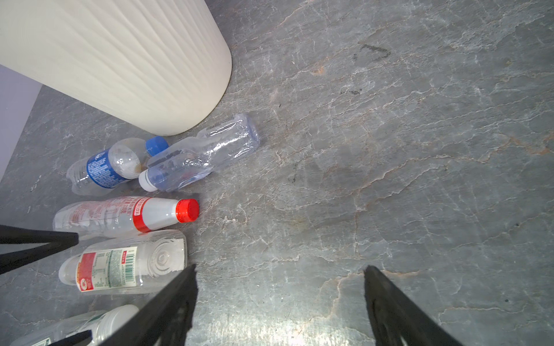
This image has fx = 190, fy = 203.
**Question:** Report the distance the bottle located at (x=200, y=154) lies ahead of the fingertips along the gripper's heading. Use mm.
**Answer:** around 173 mm

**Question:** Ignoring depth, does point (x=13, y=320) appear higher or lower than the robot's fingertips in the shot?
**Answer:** lower

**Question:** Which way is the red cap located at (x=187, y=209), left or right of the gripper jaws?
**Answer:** left

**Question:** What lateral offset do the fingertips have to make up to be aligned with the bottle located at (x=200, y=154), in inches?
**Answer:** 4 in to the left

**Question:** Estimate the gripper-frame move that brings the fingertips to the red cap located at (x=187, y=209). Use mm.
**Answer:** 123 mm to the left, 80 mm down, 150 mm forward

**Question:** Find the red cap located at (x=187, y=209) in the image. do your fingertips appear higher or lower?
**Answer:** lower

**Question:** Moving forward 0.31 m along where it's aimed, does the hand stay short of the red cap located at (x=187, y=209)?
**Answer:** nope

